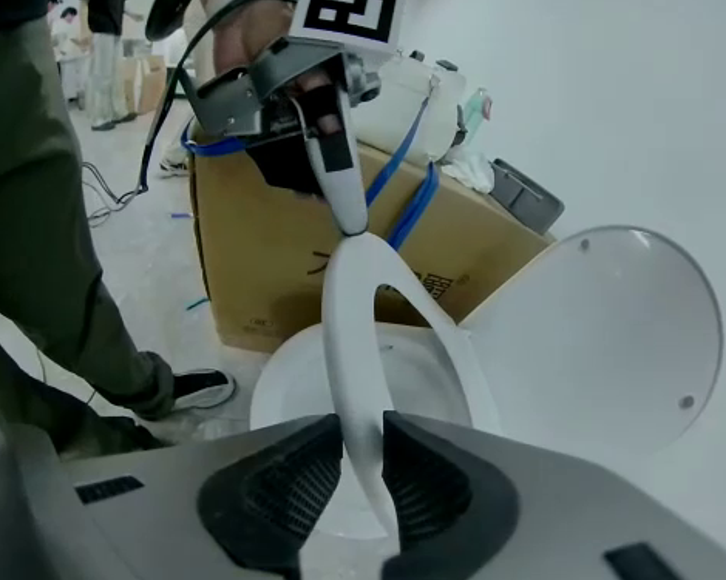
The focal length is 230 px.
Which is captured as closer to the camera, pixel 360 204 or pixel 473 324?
pixel 360 204

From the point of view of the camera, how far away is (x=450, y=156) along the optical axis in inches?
21.90

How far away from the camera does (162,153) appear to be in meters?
1.018

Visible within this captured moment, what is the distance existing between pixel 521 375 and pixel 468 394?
0.336ft

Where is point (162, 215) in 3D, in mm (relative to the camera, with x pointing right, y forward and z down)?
(-967, 905, -372)

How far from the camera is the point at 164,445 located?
44.3 centimetres

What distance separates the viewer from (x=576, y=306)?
0.298m

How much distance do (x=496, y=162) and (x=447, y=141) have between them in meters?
0.350

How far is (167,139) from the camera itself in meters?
1.053

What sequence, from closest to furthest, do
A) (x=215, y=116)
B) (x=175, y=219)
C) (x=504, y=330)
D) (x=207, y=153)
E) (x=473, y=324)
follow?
(x=215, y=116) < (x=207, y=153) < (x=504, y=330) < (x=473, y=324) < (x=175, y=219)

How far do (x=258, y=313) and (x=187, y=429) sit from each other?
1.304ft

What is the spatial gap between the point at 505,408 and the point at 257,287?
0.579m

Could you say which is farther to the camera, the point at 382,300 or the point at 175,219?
the point at 175,219

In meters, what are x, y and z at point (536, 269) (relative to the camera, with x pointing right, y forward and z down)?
(0.319, 0.375, -0.040)

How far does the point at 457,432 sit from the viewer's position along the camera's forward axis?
0.262 ft

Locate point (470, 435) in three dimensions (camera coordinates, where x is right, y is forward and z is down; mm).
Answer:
(41, 76, 55)

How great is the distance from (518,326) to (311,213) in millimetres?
432

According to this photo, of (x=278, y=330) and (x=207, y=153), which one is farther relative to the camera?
(x=278, y=330)

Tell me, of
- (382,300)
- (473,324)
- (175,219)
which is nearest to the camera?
(473,324)

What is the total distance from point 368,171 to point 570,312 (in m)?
0.396

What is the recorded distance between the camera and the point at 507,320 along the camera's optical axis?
411 mm

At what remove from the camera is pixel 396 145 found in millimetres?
409

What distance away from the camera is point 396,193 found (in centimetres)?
37.7
